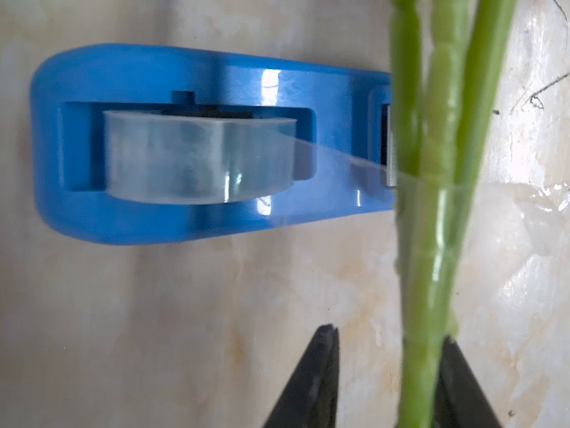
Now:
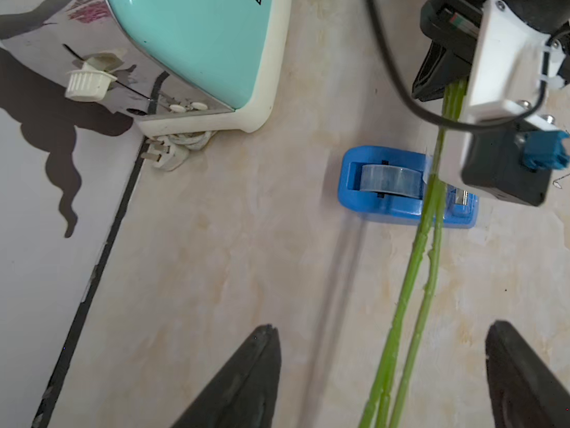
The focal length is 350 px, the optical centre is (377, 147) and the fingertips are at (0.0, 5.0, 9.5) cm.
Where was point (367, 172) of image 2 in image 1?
[125, 140]
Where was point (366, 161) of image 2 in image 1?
[120, 98]
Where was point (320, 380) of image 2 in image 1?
out of view
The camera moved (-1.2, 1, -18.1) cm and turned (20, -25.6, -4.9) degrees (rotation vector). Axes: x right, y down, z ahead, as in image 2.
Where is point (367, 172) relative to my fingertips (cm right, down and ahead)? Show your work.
Same point in image 1: (125, 140)
Lens distortion: small
Corrected for the turn = (125, 140) rotated by (-20, 25.6, 4.9) degrees = (306, 245)
Shift in y = 245 - 172 = 73 px
Pixels from centre = 245 - 147 = 98 px
Depth = (focal length * move down - pixels from centre * move ahead) / shift = (350 * 1 - 98 * (-18.1)) / 73 = (350 - (-1773.8)) / 73 = 2123.8 / 73 = 29.1 cm
Right of the camera ≈ -0.9 cm
Down from the camera ≈ 1.9 cm
Offset = (right, down, depth) - fingertips = (-0.9, 1.9, 29.1) - (0.0, 5.0, 9.5) = (-0.9, -3.1, 19.6) cm
Is that point where the fingertips would close? no
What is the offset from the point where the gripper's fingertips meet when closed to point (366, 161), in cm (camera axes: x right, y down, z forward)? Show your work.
Same point in image 1: (120, 98)
Lens distortion: small
Corrected for the turn = (120, 98) rotated by (-20, 25.6, 4.9) degrees = (310, 209)
Shift in x = 310 - 366 = -56 px
Pixels from centre = 310 - 377 = -67 px
Depth = (focal length * move right - pixels from centre * move ahead) / shift = (350 * (-1.2) - (-67) * (-18.1)) / (-56) = (-420 - 1212.7) / (-56) = -1632.7 / (-56) = 29.2 cm
Right of the camera = (x - centre x) * depth / focal length = (366 - 377) * 29.2 / 350 = -0.9 cm
Down from the camera = (y - centre y) * depth / focal length = (161 - 147) * 29.2 / 350 = 1.2 cm
Offset = (right, down, depth) - fingertips = (-0.9, 1.2, 29.2) - (0.0, 5.0, 9.5) = (-0.9, -3.8, 19.7) cm
Is that point where the fingertips would close? no
